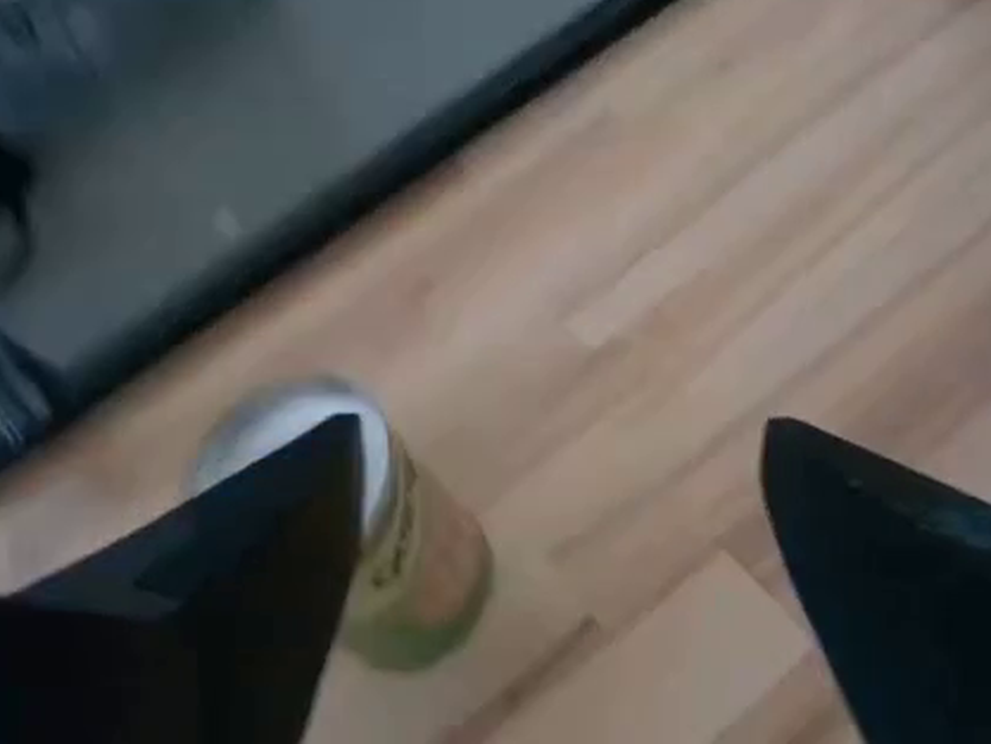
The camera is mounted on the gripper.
In the tool frame, the up-or-down offset from the tool line to the can is 10 cm down.
The approach depth from the fingertips to the can is about 10 cm.
With the gripper as reference, the can sits to the left.
